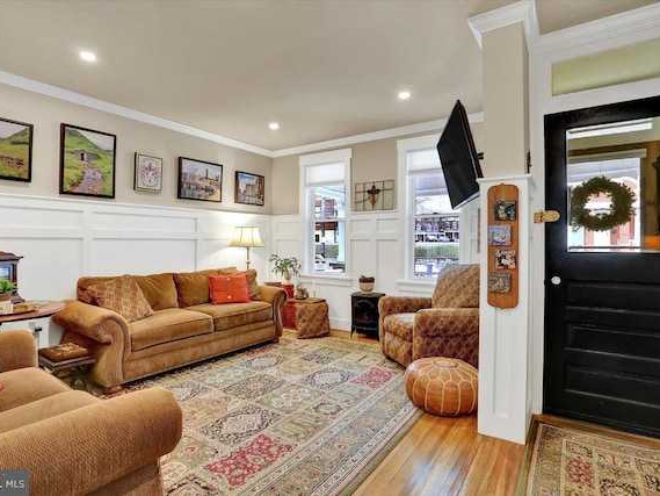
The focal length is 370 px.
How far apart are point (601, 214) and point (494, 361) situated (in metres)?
1.26

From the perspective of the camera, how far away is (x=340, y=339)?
15.2 ft

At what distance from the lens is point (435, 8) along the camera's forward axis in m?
2.33

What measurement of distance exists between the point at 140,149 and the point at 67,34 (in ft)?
5.54

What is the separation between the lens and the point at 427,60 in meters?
2.98

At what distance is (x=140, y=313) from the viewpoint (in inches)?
136

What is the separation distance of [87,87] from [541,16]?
147 inches

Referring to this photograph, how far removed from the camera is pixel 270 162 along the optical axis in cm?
588

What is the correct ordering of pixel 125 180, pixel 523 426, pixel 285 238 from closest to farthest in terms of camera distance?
1. pixel 523 426
2. pixel 125 180
3. pixel 285 238

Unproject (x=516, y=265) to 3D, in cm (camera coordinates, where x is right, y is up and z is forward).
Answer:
(111, -10, 226)

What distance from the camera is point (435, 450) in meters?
2.17

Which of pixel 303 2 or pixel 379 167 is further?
pixel 379 167

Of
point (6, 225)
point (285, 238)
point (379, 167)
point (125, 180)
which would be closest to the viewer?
point (6, 225)

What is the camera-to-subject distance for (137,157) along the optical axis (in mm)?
4107

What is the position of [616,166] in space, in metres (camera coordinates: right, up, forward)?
(1.91, 0.54, 2.55)

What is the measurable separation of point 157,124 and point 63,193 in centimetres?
132

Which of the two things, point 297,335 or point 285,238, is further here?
point 285,238

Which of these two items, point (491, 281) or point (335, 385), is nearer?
point (491, 281)

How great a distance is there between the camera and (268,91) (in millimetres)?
3544

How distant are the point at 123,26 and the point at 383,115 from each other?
2.66 m

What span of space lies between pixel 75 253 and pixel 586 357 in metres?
4.39

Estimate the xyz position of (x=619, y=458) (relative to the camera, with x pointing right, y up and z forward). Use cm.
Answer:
(161, -116, 211)

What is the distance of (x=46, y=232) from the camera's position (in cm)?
338
